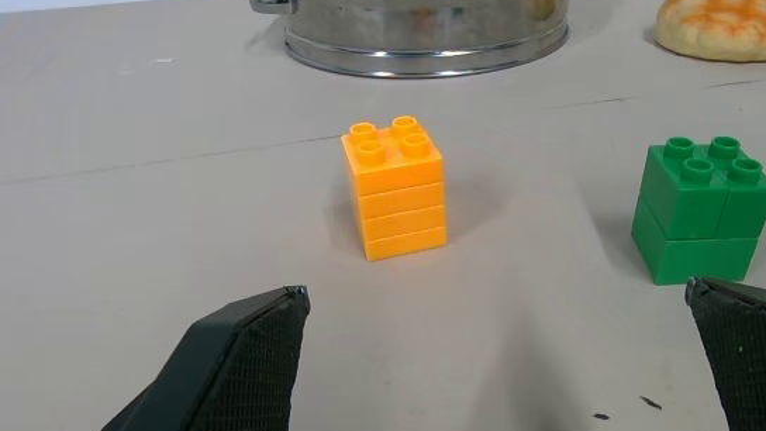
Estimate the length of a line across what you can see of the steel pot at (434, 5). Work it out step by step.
Real span ≈ 21.7 cm
Opposite edges: (251, 5), (568, 5)
Span in pixels = 568 − 251 = 317 px
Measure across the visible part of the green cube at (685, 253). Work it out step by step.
Real span ≈ 4.0 cm
Opposite edges: (633, 234), (744, 275)
Span in pixels = √((744 − 633)² + (275 − 234)²) = 118 px
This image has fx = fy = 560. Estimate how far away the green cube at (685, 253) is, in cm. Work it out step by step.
Depth = focal length × real span / span in pixels = 560 × 4.0 / 118 = 19.0 cm
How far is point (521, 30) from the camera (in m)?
0.364
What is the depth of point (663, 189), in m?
0.183
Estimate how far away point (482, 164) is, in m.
0.267
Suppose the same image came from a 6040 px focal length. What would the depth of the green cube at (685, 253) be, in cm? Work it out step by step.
Depth = focal length × real span / span in pixels = 6040 × 4.0 / 118 = 204.7 cm
